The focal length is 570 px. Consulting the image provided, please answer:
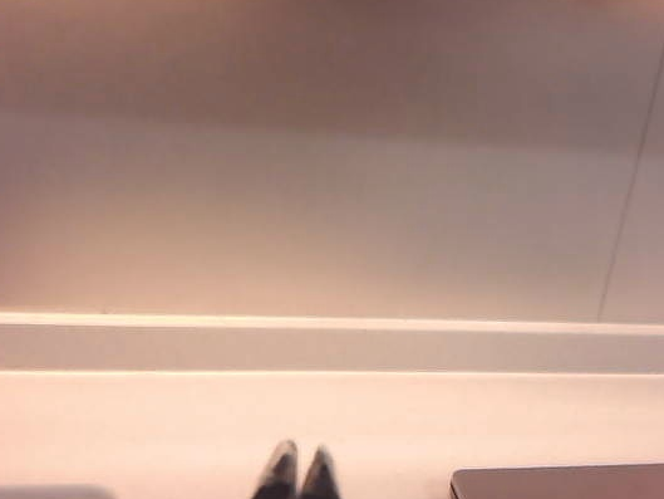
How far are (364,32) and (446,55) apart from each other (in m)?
0.074

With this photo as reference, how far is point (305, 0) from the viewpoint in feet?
1.517

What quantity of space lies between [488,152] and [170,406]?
0.361 meters

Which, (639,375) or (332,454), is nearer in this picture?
(332,454)

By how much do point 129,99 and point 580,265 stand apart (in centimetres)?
44.9

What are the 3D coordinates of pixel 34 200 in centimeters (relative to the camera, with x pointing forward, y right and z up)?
(49.8, -25.2, 4.2)

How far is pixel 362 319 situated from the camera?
56.3cm

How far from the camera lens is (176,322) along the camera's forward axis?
1.761 feet

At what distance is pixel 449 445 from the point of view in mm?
468

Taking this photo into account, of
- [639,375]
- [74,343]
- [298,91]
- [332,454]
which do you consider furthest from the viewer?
[639,375]

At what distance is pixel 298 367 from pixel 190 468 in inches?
6.14

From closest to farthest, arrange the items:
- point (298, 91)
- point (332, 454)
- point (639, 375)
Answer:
point (332, 454) < point (298, 91) < point (639, 375)

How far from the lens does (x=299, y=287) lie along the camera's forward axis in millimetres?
547

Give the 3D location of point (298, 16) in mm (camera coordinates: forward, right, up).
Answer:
(466, -27, 189)

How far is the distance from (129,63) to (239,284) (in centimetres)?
21.1

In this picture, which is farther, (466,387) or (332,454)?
(466,387)

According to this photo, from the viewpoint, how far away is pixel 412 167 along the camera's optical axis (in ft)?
1.695

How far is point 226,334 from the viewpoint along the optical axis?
540 millimetres

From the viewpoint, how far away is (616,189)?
543 millimetres

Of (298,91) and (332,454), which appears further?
(298,91)

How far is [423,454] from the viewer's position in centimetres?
45.6

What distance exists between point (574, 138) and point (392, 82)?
181 millimetres

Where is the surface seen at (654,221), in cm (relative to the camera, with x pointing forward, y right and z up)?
(55.9, 32.2, 2.8)
